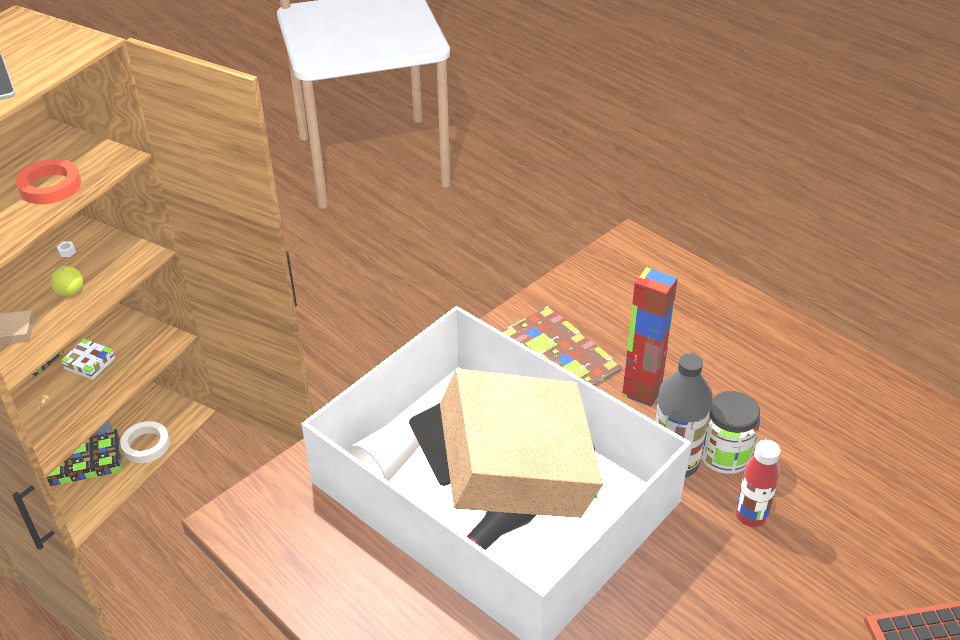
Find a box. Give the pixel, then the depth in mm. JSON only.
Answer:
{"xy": [649, 335], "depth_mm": 1528}

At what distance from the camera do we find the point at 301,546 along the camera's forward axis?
144.0 centimetres

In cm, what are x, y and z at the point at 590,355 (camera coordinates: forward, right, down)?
(168.2, 16.7, 5.4)

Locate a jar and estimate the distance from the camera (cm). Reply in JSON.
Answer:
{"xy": [731, 432], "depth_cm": 146.6}

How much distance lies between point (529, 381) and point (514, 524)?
0.183 meters

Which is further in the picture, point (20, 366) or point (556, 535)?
point (20, 366)

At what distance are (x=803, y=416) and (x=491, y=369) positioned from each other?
1.491 ft

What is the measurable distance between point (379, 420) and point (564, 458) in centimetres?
33.0

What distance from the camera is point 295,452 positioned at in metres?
1.557

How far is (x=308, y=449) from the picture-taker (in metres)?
1.465

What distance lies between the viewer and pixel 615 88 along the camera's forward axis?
3.810 metres

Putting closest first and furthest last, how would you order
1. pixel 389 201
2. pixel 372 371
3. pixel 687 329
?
pixel 372 371, pixel 687 329, pixel 389 201

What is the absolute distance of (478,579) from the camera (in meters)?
1.328

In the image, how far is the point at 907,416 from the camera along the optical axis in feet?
5.238

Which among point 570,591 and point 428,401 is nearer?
point 570,591

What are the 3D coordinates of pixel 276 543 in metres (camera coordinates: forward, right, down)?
(1.443, -0.265, 0.291)

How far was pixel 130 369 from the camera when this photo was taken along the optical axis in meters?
2.465

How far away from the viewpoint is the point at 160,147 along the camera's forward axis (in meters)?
2.180

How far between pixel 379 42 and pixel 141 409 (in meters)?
1.211
